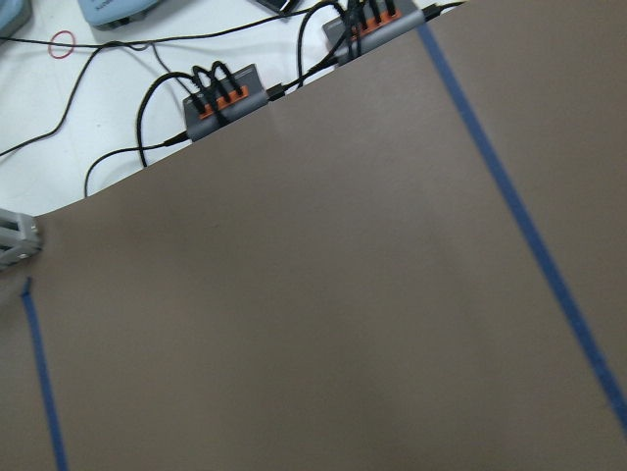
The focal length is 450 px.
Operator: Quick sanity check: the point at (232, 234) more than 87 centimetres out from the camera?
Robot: No
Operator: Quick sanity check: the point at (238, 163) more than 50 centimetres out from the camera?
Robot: No
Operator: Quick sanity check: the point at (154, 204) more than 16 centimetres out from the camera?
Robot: Yes
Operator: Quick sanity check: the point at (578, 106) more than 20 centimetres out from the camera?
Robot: Yes
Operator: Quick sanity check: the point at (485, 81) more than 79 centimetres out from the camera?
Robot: No
